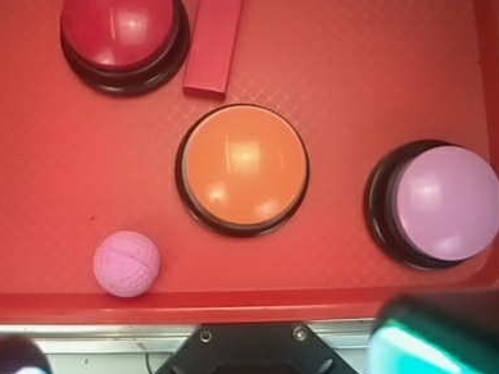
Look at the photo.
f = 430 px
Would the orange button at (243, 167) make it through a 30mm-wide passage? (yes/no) no
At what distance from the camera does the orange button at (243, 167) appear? approximately 25.2cm
